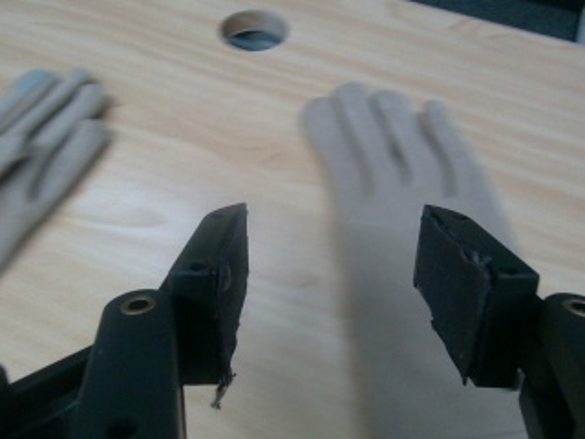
So which is further, the point at (x=331, y=205) or the point at (x=306, y=366)?
the point at (x=331, y=205)
is the point at (x=393, y=77) nearer to camera compared to the point at (x=134, y=167)
no
What's the z-distance of the point at (x=384, y=229) from the camera?
7.3 in
How far back from the lens is the point at (x=95, y=209)?
8.1 in
From this vantage point, how far off is the point at (x=28, y=161)?
8.7 in
